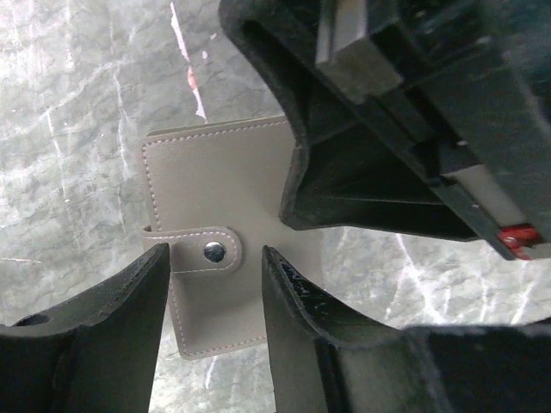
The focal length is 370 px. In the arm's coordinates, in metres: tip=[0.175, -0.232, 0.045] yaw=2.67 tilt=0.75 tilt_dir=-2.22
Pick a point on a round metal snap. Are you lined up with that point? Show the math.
Round metal snap: at (214, 251)
Where the gripper would land if lowered straight down: (212, 245)
Gap right in the image ≈ 0.000 m
Gap up in the image ≈ -0.003 m
Image right, in the arm's axes = (cos(yaw), sin(yaw)) = (cos(2.67), sin(2.67)) = (-0.891, 0.454)
Image up, in the arm's axes = (-sin(yaw), cos(yaw)) = (-0.454, -0.891)
Move = gap right * image right + gap up * image up = 0.000 * (-0.891, 0.454) + (-0.003) * (-0.454, -0.891) = (0.001, 0.003) m
Goal = tip + move = (0.175, -0.232) + (0.001, 0.003) = (0.176, -0.229) m
Distance to move = sqrt(0.001^2 + 0.003^2) = 0.003 m
Lined up (within 0.02 m)? 0.003 < 0.02, so yes
